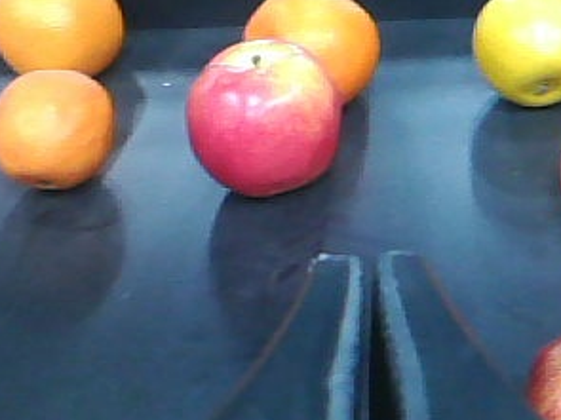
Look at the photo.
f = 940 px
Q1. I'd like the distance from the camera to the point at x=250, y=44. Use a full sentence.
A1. Measured from the camera, the point at x=250, y=44 is 58.9 centimeters away.

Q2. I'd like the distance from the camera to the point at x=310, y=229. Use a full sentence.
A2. Measured from the camera, the point at x=310, y=229 is 56.9 centimeters away.

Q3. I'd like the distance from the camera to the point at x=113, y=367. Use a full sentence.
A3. Measured from the camera, the point at x=113, y=367 is 49.6 centimeters away.

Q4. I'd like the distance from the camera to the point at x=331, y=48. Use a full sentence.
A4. Measured from the camera, the point at x=331, y=48 is 62.8 centimeters away.

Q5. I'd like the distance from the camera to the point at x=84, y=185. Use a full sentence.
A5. Measured from the camera, the point at x=84, y=185 is 64.0 centimeters away.

